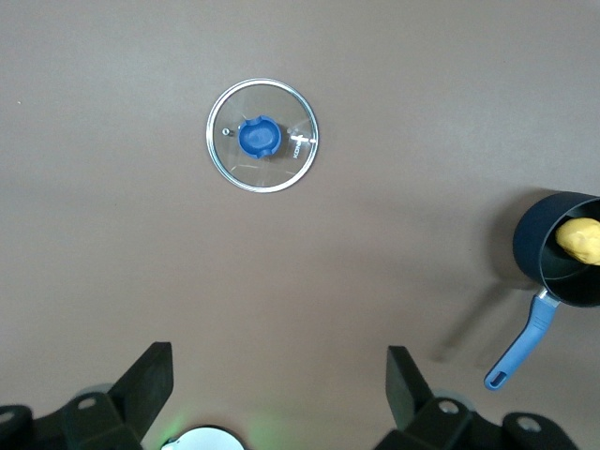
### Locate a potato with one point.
(581, 239)

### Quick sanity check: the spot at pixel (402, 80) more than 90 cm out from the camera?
Nope

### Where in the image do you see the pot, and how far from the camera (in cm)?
(534, 247), 53.7 cm

